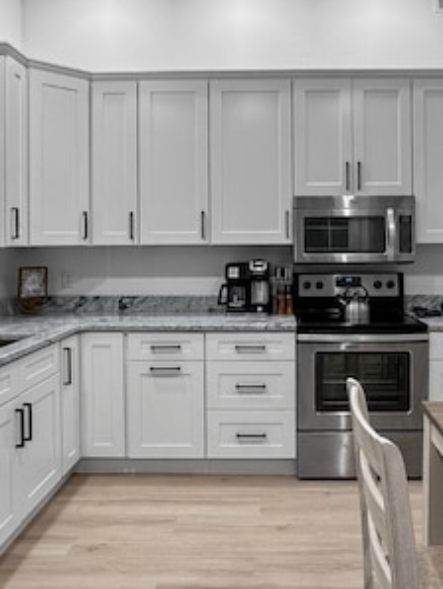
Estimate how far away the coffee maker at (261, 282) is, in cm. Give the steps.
Edge pixels: (260, 259), (261, 312)
Real size ≈ 34.2 cm
Size in the image = sqrt((261 - 260)^2 + (312 - 259)^2) = 53 px
Focal length ≈ 680 px
Depth = focal length * real size / size in the image = 680 * 34.2 / 53 = 438.8 cm
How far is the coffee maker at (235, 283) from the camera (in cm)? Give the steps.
Edge pixels: (233, 261), (233, 311)
Real size ≈ 32.3 cm
Size in the image = 311 - 261 = 50 px
Depth = focal length * real size / size in the image = 680 * 32.3 / 50 = 439.3 cm
